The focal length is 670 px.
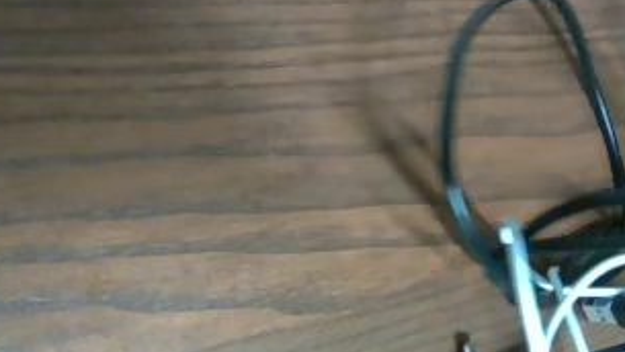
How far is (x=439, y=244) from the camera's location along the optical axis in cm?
24.3

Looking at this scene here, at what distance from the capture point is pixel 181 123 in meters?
0.208

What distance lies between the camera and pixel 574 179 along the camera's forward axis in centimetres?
27.5

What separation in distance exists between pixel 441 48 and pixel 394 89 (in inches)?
1.07

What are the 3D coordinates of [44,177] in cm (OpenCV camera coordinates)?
(-7.6, 0.0, 18.9)

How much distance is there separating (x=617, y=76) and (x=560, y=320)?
0.111 m

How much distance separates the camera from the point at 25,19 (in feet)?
0.632

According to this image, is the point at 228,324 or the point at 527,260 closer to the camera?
the point at 228,324

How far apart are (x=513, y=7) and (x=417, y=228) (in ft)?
0.328

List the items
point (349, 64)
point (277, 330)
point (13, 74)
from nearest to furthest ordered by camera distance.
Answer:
1. point (13, 74)
2. point (277, 330)
3. point (349, 64)

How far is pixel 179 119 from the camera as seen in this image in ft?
0.682

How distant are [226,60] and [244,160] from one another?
32 mm

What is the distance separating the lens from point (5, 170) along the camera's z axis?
0.185 meters

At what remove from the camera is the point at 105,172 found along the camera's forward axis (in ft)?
0.644

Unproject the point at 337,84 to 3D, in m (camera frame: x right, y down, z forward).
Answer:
(0.008, -0.031, 0.233)

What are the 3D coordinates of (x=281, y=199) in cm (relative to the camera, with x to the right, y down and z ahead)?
(-1.0, 0.8, 21.9)

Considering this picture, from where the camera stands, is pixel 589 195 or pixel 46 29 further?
pixel 589 195

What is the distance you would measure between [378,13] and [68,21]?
0.346 feet

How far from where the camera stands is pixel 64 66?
19.5 centimetres

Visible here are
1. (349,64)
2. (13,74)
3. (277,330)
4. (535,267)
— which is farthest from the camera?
(535,267)

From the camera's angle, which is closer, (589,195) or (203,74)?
(203,74)

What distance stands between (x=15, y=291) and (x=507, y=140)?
0.184 metres

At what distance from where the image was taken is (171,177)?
0.204 meters
